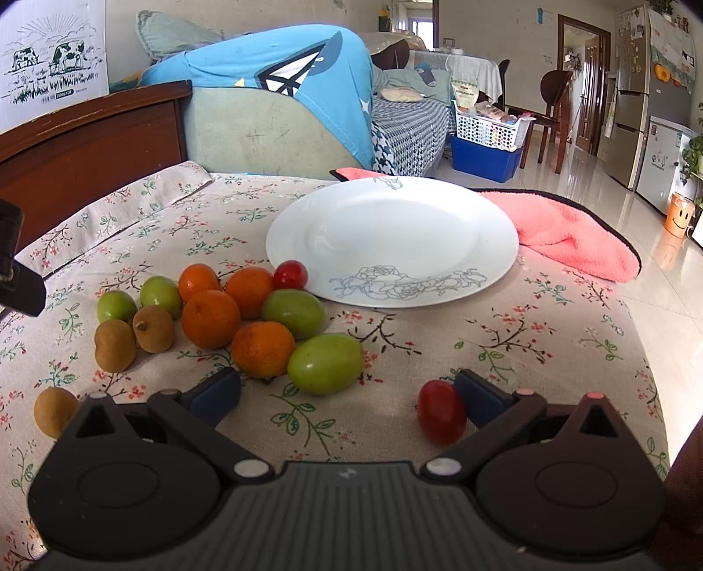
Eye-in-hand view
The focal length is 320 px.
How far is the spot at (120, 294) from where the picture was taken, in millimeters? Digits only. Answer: 181
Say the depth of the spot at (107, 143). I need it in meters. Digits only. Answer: 0.325
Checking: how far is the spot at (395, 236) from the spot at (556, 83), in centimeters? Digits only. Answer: 252.9
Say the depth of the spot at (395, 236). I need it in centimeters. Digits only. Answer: 27.2
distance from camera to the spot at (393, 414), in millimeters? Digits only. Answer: 144
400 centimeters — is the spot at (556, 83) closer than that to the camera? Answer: Yes.
